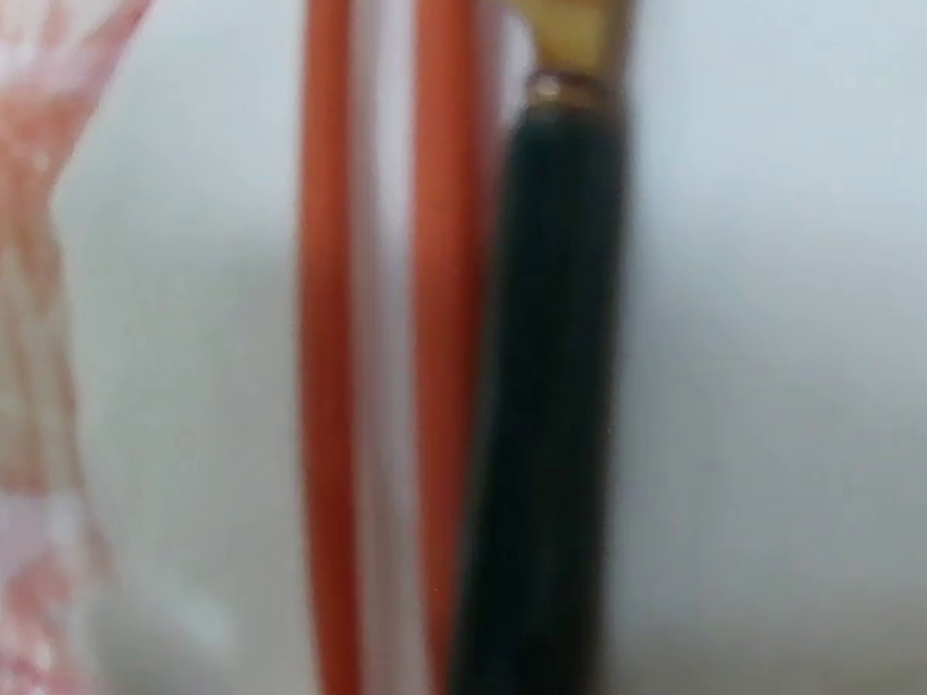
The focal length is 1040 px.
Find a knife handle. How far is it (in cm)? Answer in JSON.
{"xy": [527, 616], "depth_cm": 9.0}
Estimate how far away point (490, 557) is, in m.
0.092
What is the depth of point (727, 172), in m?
0.079
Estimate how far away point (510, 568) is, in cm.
9.1
